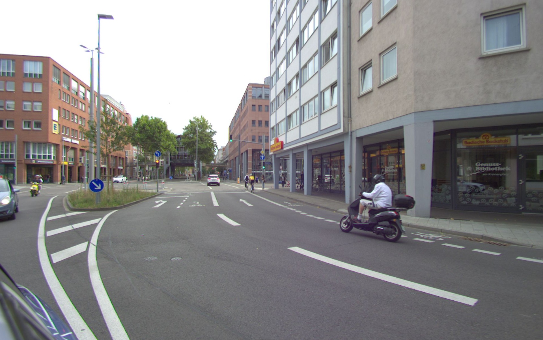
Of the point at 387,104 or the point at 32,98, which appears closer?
the point at 387,104

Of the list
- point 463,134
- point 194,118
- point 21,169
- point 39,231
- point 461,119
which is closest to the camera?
point 39,231

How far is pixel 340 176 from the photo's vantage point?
87.0 feet

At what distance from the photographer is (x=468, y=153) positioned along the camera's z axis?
1361 cm

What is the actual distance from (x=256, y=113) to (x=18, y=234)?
53284 millimetres

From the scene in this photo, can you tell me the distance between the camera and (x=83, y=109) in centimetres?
6462

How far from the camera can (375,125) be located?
41.6ft

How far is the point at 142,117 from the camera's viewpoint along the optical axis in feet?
233

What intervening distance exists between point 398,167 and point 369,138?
2.24 meters

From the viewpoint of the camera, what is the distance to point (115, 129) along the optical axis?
17.6 m

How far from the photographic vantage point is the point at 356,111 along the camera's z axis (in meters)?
14.2

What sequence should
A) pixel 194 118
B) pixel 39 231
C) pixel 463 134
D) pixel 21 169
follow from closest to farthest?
pixel 39 231
pixel 463 134
pixel 21 169
pixel 194 118

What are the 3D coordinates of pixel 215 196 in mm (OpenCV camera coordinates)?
(-4195, 2156, 23020)

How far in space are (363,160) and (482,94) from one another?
19.5ft

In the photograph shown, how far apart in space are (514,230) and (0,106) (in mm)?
72675

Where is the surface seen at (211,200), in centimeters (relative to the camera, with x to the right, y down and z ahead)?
(-370, 201, 1861)

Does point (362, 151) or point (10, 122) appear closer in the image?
point (362, 151)

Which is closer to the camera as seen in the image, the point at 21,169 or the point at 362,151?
the point at 362,151

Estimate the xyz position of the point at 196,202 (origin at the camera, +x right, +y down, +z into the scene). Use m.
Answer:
(-4.38, 1.98, 17.40)

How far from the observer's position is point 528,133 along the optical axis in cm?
1276

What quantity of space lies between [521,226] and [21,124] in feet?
217

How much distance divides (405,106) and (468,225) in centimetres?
457

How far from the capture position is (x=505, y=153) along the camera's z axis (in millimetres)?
17266
